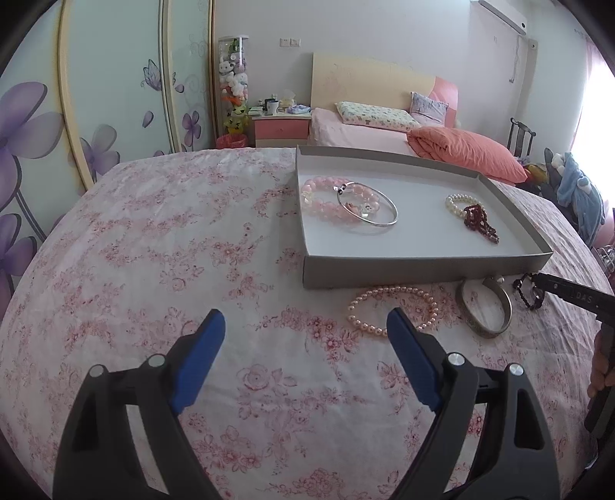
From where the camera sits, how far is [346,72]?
5.226 ft

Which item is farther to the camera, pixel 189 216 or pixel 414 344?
pixel 189 216

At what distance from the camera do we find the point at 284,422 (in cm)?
10.7

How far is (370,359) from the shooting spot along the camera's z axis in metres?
0.138

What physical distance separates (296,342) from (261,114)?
1931 millimetres

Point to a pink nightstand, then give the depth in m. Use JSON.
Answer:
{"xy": [281, 129], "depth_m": 1.704}

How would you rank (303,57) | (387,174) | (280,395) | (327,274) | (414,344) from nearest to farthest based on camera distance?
(414,344) < (280,395) < (327,274) < (387,174) < (303,57)

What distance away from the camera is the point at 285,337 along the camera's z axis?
146 millimetres

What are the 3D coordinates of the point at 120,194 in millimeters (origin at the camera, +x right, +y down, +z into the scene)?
(-279, -85, 266)

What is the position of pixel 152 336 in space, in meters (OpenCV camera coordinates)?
(-0.110, 0.061, 0.134)

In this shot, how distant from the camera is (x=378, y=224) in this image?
0.757 ft

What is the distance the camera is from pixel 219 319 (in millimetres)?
108

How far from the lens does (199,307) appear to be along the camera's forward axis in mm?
156

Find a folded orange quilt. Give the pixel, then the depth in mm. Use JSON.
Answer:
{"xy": [465, 151], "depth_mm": 951}

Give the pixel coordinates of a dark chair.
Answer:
(519, 136)

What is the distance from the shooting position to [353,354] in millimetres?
140

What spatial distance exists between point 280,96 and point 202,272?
2.129 metres

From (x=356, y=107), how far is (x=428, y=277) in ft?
6.266

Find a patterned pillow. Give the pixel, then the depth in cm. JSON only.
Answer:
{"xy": [376, 115], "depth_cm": 154.3}

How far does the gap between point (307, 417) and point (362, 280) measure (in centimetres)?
10.3

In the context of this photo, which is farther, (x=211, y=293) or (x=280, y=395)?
(x=211, y=293)
